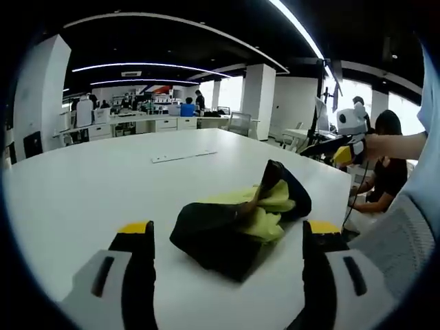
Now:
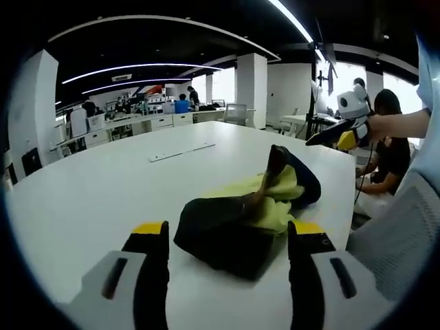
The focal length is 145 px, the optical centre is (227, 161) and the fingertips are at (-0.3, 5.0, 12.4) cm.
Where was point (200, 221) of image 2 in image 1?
[196, 223]
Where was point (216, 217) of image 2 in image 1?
[211, 221]
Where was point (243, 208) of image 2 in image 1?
[236, 215]
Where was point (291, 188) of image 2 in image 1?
[282, 201]
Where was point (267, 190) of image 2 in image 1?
[260, 201]
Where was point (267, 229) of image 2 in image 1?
[256, 236]
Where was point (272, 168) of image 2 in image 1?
[266, 182]
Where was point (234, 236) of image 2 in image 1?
[226, 239]
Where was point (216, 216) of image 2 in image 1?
[212, 220]
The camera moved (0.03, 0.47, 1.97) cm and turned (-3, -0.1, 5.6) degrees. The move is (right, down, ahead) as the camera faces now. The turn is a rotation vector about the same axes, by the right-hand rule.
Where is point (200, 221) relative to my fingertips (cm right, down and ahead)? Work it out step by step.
Match in image 1: (196, 223)
Lens distortion: small
Without the rotation = (196, 223) rotated by (3, 0.1, -5.6) degrees = (203, 217)
Parallax in y = 217 − 221 = -4 px, too small to triangulate
Estimated depth ≈ 16.8 cm
Right of the camera ≈ -3.3 cm
Down from the camera ≈ 7.5 cm
From the fingertips = (right, down, depth) − fingertips = (-3.3, 7.5, 16.8) − (-0.3, 5.0, 12.4) = (-3.0, 2.5, 4.4) cm
Between the fingers? no
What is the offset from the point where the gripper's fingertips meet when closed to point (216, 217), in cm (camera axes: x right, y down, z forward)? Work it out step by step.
Match in image 1: (211, 221)
Lens distortion: small
Without the rotation = (211, 221) rotated by (3, 0.1, -5.6) degrees = (217, 214)
Parallax in y = 214 − 217 = -3 px, too small to triangulate
Estimated depth ≈ 17.0 cm
Right of the camera ≈ -1.3 cm
Down from the camera ≈ 7.0 cm
From the fingertips = (right, down, depth) − fingertips = (-1.3, 7.0, 17.0) − (-0.3, 5.0, 12.4) = (-1.0, 2.0, 4.6) cm
Between the fingers? no
